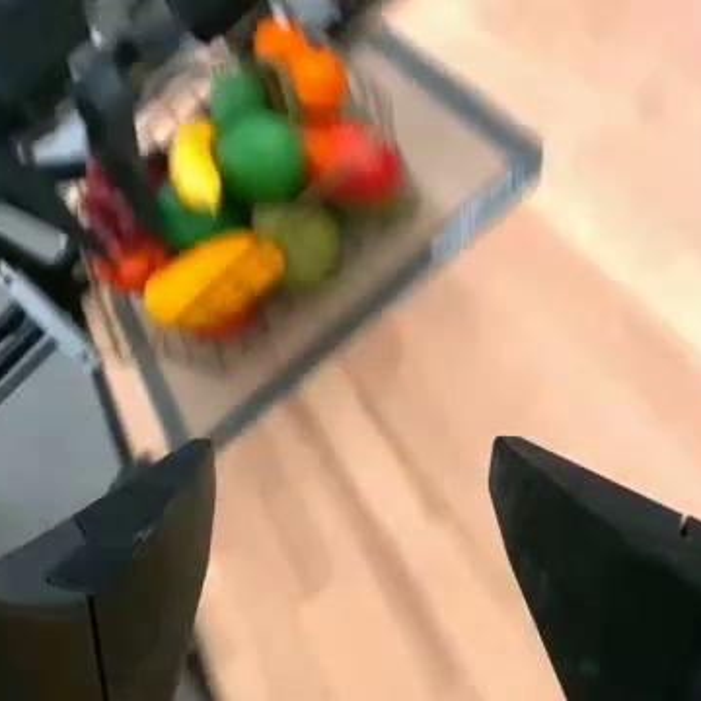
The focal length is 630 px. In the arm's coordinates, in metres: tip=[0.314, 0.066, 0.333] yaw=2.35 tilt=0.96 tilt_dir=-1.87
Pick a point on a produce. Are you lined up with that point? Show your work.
Produce: at (213, 283)
Spot straight below the gripper: (632, 595)
Error right in the image ≈ -0.231 m
Error up in the image ≈ 0.228 m
Image right, in the arm's axes = (cos(yaw), sin(yaw)) = (cos(2.35), sin(2.35)) = (-0.703, 0.711)
Image up, in the arm's axes = (-sin(yaw), cos(yaw)) = (-0.711, -0.703)
Move = error right * image right + error up * image up = -0.231 * (-0.703, 0.711) + 0.228 * (-0.711, -0.703) = (0.000, -0.325) m
Goal = tip + move = (0.314, 0.066) + (0.000, -0.325) = (0.314, -0.259) m
Length of the move = sqrt(0.000^2 + (-0.325)^2) = 0.325 m
Lined up (within 0.02 m)? 0.325 >= 0.02, so no
